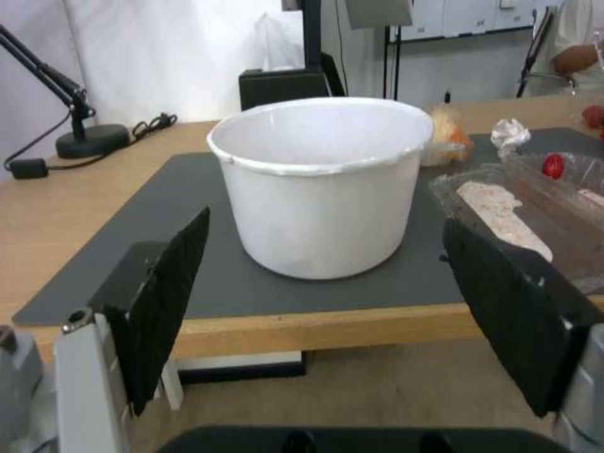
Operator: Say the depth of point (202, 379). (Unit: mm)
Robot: 1178 millimetres
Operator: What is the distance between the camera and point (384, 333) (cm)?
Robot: 25.5 centimetres
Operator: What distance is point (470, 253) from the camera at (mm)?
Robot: 106 millimetres
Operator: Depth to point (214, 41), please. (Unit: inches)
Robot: 30.9 inches
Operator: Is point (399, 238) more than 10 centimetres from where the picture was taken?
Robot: Yes
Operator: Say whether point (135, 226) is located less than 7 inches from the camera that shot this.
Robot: No
